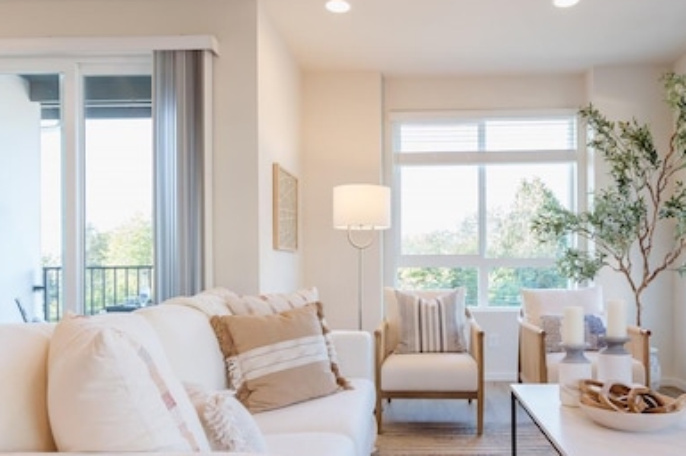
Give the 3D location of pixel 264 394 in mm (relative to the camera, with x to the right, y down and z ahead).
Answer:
(-315, 699, 2123)

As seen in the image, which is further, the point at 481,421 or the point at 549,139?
the point at 549,139

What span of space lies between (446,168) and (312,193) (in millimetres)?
1268

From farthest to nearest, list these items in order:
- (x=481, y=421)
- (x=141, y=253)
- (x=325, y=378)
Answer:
(x=141, y=253), (x=481, y=421), (x=325, y=378)

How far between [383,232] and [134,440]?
12.1 ft

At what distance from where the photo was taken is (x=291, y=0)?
11.3 feet

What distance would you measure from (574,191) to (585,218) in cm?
80

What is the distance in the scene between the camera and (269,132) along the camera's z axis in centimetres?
368

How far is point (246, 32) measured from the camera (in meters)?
3.44

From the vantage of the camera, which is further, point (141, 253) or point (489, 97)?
point (489, 97)

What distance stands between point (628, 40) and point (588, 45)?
0.28m

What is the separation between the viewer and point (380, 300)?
4509 mm

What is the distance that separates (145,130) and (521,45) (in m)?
2.80

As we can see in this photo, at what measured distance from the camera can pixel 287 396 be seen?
7.01 feet

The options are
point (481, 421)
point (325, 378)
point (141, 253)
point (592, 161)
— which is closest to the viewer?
point (325, 378)

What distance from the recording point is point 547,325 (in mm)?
3375

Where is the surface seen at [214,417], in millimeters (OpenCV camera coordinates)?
(-329, 502, 1352)

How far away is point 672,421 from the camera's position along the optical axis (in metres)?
1.52

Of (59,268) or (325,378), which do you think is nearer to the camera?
(325,378)

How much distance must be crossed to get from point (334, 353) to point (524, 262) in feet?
8.92

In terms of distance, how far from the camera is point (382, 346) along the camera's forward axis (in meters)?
3.15

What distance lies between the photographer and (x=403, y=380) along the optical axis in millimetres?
3028

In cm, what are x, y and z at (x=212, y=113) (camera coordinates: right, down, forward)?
(-80, -71, 343)
